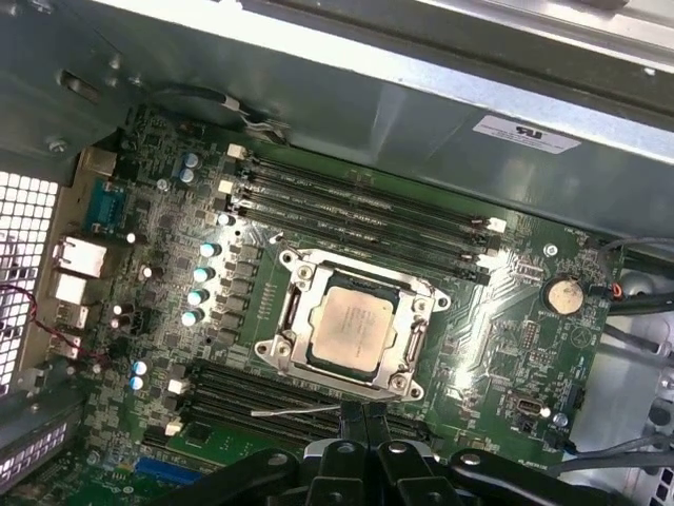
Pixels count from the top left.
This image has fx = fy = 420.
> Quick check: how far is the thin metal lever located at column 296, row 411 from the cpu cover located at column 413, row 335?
0.081 metres
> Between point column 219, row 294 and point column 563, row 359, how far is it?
0.207 metres
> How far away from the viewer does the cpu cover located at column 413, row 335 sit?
0.239 metres
